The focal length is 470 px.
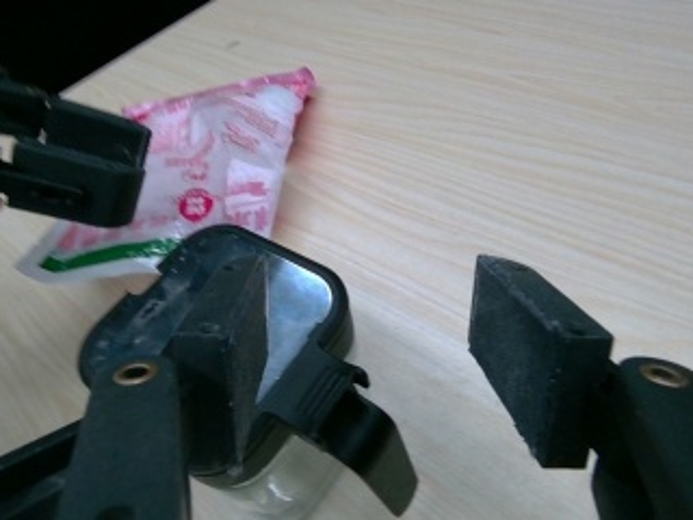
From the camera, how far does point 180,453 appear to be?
2.08 inches

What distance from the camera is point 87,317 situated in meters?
0.271

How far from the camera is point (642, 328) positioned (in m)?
0.218

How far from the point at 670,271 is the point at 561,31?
0.246m

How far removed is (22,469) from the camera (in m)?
0.060

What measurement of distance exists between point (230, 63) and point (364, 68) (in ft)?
0.439

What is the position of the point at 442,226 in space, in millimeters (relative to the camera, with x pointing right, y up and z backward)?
(55, 19, -274)

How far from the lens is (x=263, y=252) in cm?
16.5

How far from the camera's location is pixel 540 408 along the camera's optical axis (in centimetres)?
7.5

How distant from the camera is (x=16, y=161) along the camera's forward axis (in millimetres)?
159

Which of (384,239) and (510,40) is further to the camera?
(510,40)

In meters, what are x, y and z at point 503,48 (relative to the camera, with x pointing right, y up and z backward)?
(0.126, 0.171, -0.383)

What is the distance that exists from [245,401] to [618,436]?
5.6 centimetres

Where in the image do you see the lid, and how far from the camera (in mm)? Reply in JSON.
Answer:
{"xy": [299, 297], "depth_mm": 151}

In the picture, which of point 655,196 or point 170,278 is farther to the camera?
point 655,196

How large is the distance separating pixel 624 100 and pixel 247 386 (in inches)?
13.39

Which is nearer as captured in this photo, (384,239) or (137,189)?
(137,189)

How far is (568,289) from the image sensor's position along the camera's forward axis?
236 mm
